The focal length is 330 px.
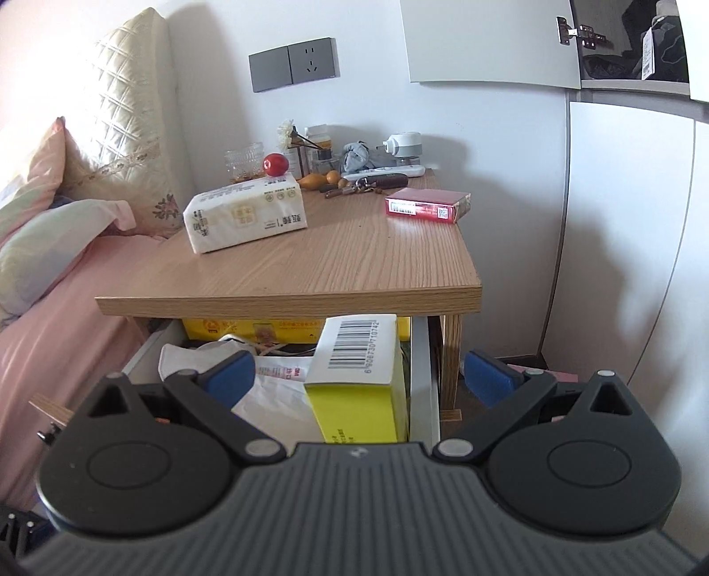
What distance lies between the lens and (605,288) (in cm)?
46.3

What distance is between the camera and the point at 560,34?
0.41m

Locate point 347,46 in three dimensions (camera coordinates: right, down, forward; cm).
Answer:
(-2.2, -42.3, 51.2)

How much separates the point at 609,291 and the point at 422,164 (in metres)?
0.42

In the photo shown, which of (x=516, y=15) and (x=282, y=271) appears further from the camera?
(x=516, y=15)

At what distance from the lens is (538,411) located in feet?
0.23

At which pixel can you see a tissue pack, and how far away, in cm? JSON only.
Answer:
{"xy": [246, 212], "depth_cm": 33.2}

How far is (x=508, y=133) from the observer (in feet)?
1.83

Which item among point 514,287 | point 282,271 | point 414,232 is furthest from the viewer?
point 514,287

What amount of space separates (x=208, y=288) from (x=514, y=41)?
62.8 centimetres

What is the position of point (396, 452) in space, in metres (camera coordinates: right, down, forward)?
(0.007, 0.034, 0.056)

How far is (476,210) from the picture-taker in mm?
644

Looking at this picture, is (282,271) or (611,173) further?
(611,173)

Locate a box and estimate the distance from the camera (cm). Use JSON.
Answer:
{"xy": [359, 377], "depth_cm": 13.3}

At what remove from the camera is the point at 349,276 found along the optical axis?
10.04 inches

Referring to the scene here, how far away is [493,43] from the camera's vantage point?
1.489ft

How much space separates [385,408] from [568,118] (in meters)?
0.67

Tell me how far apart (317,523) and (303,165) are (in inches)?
23.15

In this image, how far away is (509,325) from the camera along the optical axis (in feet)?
2.53

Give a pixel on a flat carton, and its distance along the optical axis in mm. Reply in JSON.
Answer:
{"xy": [425, 205], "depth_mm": 335}

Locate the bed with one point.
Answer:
(48, 336)

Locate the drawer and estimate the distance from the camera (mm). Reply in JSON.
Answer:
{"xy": [419, 377], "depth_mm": 245}
